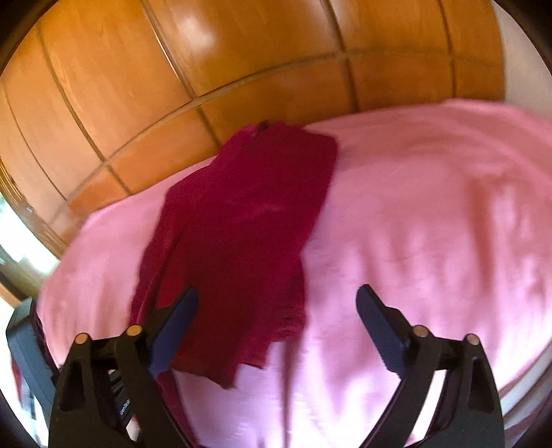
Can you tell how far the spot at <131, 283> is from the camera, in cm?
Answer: I'd say 32.9 centimetres.
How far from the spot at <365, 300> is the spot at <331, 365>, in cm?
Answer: Best guess: 7.6 centimetres.
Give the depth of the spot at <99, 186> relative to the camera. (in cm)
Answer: Looks like 62.8 centimetres.
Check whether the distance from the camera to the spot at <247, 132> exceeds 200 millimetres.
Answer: yes
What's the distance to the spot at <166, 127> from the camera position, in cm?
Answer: I'd say 52.6 centimetres.
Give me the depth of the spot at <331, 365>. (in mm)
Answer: Roughly 137 millimetres.
